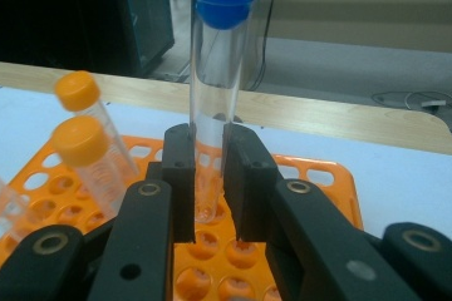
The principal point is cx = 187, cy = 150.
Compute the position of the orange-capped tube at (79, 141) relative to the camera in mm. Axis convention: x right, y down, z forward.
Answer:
(-41, -3, 104)
